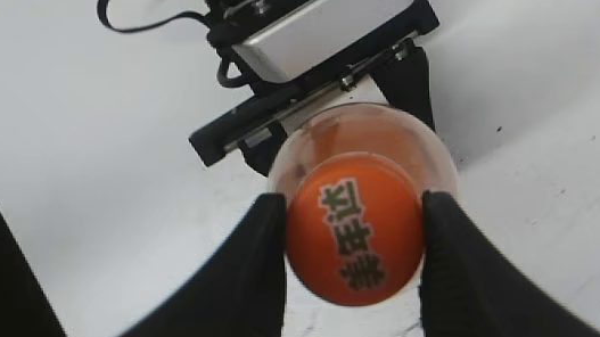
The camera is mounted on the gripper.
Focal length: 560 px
Pointing the fingers straight at the orange cap near (x=354, y=213) calls for a shift of 0.0 inches to the left and 0.5 inches up.
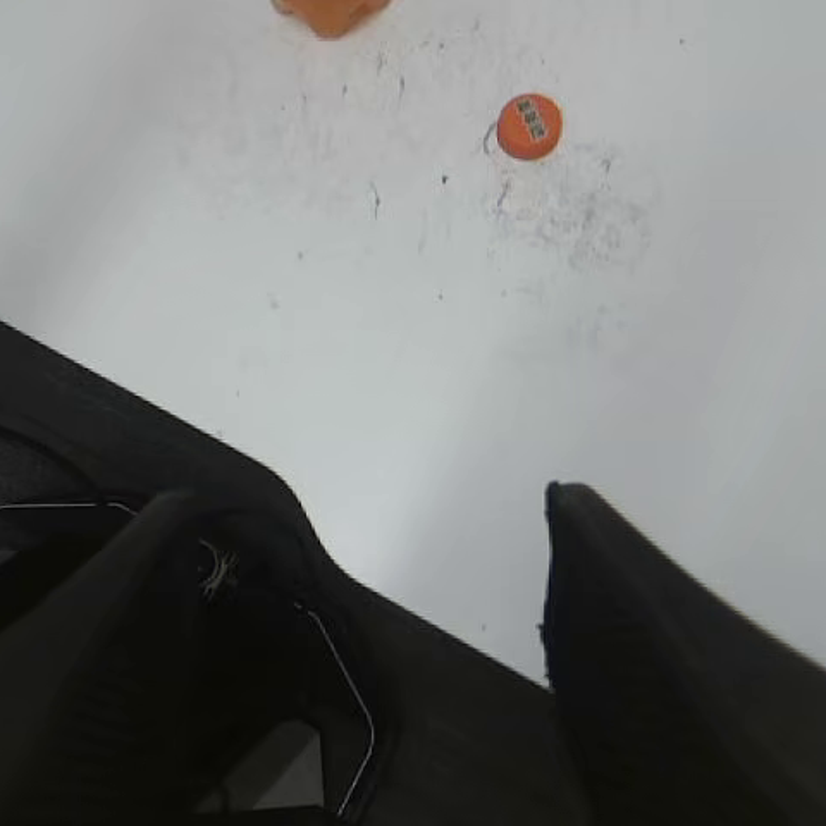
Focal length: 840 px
Pointing the fingers straight at the bottle near (x=332, y=24) calls for a shift of 0.5 inches to the left and 2.4 inches up.
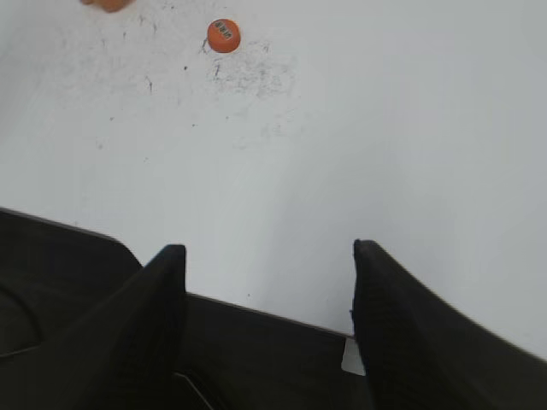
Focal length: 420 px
Pointing the fingers straight at the orange cap near (x=223, y=32) calls for a shift of 1.4 inches to the left and 1.8 inches up.
